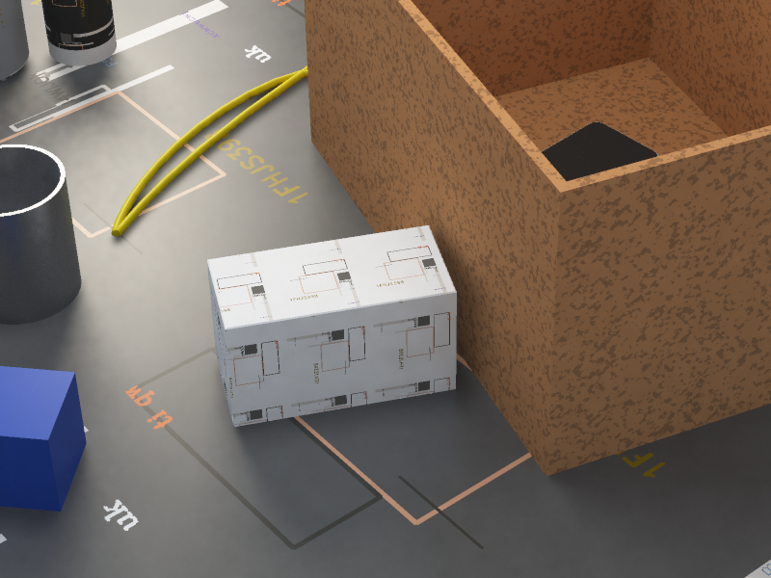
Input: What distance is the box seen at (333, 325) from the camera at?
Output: 1.20 m.
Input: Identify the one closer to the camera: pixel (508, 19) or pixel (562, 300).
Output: Pixel (562, 300).
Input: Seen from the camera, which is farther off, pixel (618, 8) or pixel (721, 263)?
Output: Pixel (618, 8).
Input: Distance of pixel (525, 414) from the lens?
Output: 1.20 m.
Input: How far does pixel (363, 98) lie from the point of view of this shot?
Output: 1.33 m.
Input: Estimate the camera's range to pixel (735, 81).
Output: 1.44 m.
